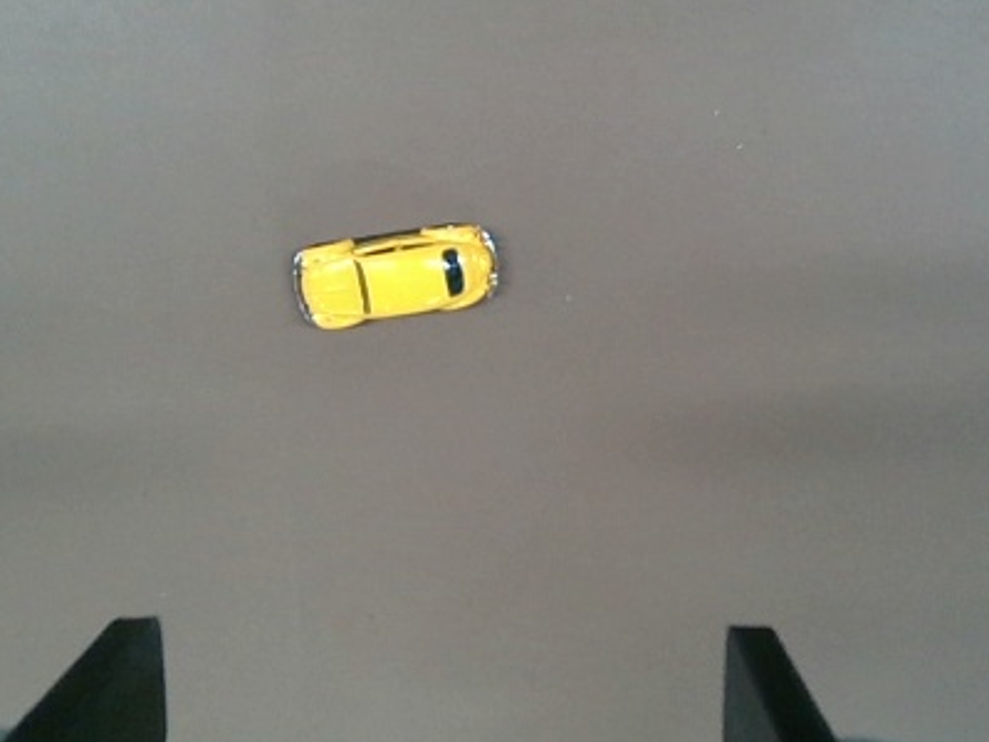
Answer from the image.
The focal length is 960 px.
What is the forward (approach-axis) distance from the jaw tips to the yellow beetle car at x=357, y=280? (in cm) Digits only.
35.6

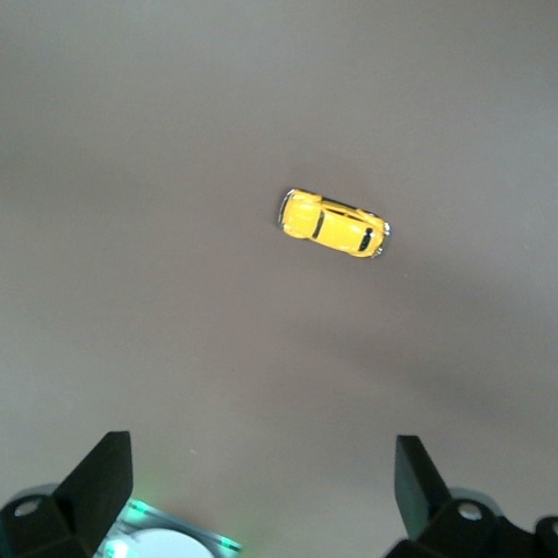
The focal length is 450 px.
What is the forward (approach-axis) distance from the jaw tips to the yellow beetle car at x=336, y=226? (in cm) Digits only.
28.8

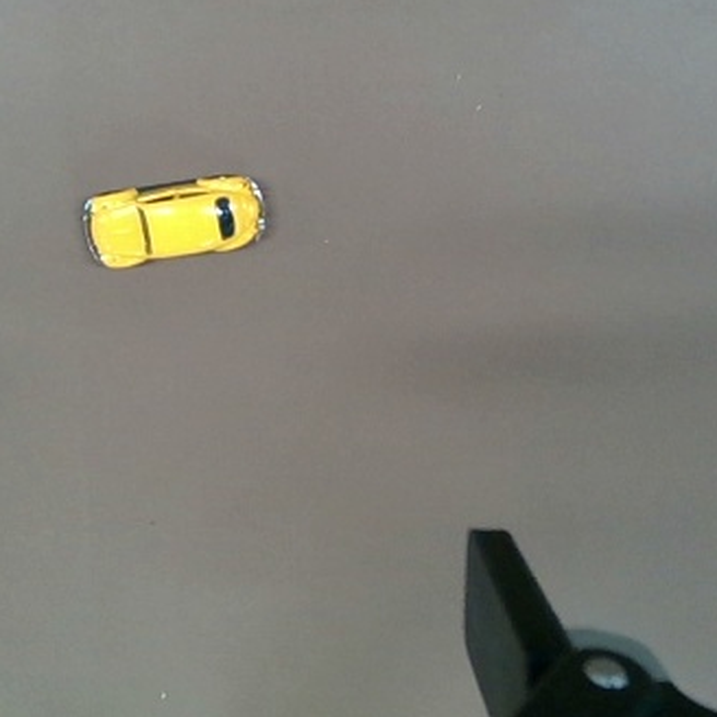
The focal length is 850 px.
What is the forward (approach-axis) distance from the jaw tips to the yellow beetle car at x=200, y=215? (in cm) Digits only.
35.1

